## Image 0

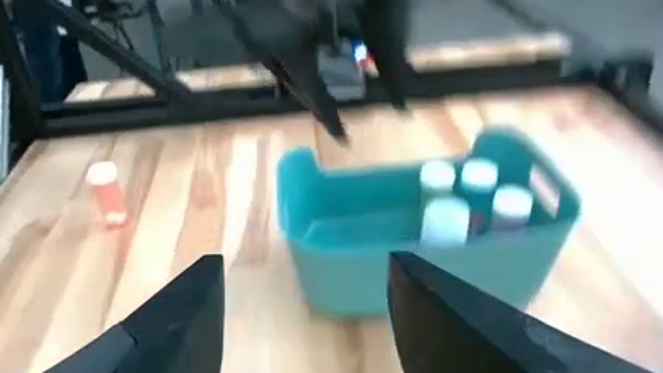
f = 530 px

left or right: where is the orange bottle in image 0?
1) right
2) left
2
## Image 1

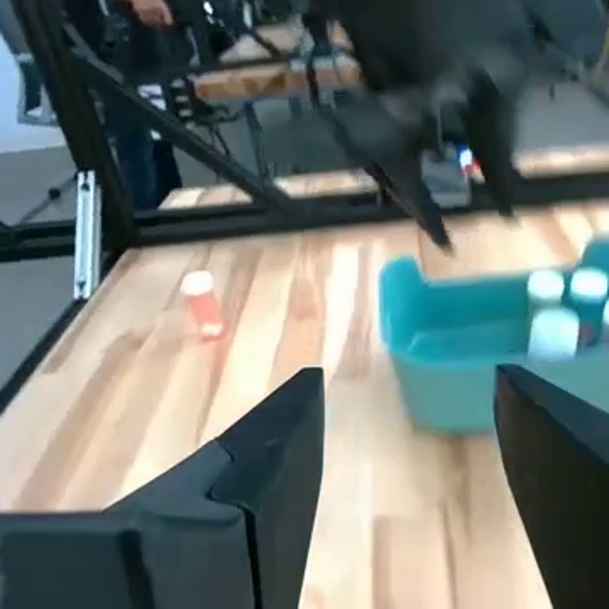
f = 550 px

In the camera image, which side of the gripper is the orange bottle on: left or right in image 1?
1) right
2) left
2
